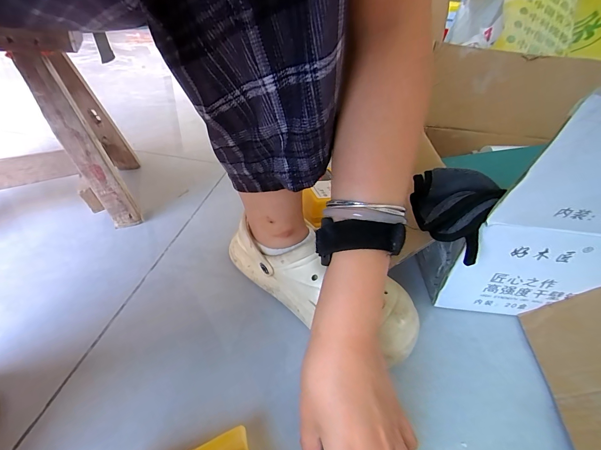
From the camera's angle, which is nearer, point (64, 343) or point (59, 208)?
point (64, 343)

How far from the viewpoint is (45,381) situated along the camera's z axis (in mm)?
273

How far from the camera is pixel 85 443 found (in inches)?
9.41

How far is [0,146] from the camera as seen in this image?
27.97 inches

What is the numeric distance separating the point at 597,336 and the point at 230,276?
0.408m

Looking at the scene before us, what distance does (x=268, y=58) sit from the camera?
18.4 centimetres

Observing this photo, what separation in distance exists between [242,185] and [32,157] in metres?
0.320

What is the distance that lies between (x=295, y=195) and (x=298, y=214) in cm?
2.5

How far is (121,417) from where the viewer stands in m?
0.256

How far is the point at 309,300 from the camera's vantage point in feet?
1.063

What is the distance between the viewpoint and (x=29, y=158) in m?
0.400

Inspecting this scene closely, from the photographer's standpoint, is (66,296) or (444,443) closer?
(444,443)

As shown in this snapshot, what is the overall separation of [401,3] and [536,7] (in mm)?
579

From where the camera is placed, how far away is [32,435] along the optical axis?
24.1 cm

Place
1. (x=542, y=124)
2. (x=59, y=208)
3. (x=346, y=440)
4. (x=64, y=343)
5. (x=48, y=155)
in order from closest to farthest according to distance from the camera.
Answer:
(x=346, y=440) → (x=64, y=343) → (x=48, y=155) → (x=59, y=208) → (x=542, y=124)

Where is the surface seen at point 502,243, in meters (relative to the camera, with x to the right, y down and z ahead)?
(0.207, 0.018, 0.315)

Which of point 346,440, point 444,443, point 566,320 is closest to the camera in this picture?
point 346,440

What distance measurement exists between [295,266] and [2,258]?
14.51 inches

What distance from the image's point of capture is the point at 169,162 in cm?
59.8

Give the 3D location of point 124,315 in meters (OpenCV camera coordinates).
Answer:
(-0.190, 0.098, 0.333)

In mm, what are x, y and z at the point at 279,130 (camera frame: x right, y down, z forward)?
(-15, -66, 216)

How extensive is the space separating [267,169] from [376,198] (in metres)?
0.091

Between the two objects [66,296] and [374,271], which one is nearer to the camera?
[374,271]
